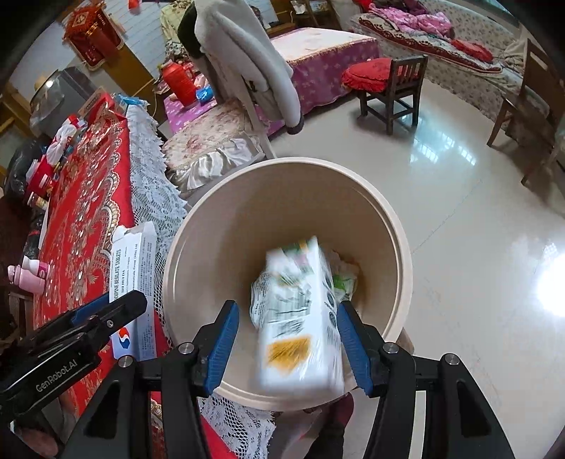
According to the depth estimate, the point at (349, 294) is 36 cm from the camera.
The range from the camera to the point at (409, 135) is 102 cm.
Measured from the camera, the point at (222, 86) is 76 cm away.
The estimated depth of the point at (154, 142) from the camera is 61 cm.
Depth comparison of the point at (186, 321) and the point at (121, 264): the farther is the point at (186, 321).
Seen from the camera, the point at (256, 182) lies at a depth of 27 cm.
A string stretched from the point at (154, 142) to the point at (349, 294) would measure 79 cm.
